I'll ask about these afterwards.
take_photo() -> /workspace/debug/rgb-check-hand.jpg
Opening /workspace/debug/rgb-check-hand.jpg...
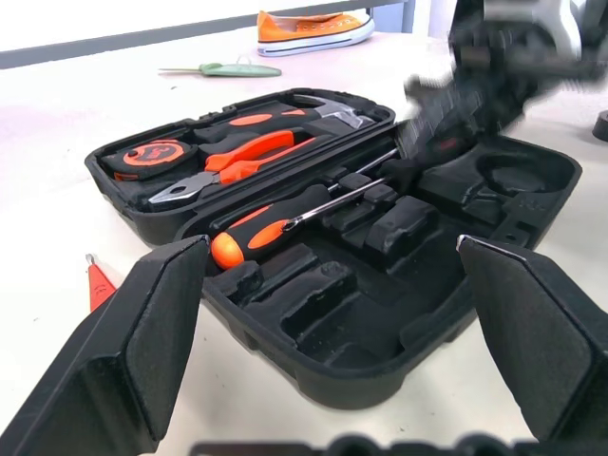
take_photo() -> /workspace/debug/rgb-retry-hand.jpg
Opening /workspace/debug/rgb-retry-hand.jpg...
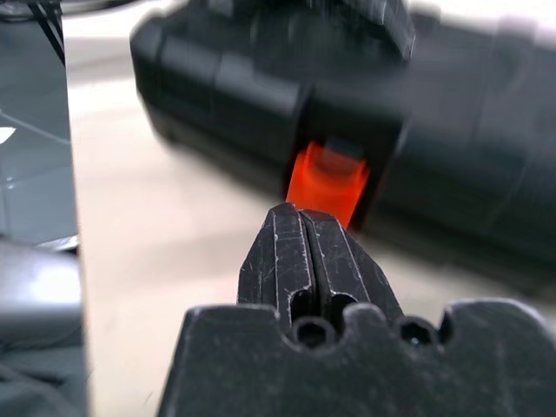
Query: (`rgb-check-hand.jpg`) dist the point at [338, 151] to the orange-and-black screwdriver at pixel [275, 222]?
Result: 8.7 cm
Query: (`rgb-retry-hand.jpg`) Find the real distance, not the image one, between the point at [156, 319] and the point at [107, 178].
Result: 8.2 cm
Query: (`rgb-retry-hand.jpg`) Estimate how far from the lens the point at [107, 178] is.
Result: 17.0 cm
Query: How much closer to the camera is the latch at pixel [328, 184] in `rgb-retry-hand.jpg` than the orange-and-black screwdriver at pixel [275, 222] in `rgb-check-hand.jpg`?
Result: 8.1 cm
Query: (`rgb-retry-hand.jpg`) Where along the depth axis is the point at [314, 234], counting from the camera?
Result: 7.6 cm
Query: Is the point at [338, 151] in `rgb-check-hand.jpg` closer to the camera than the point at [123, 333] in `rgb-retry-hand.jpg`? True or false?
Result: false
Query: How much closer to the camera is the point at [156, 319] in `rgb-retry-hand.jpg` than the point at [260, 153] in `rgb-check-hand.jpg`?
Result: 16.2 cm
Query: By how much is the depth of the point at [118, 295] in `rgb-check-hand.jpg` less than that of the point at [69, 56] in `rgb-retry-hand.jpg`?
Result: 17.7 cm
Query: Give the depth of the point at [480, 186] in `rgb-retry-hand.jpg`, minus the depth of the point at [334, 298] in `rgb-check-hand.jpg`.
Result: -6.3 cm
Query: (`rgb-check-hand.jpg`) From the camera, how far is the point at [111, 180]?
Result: 25.7 cm
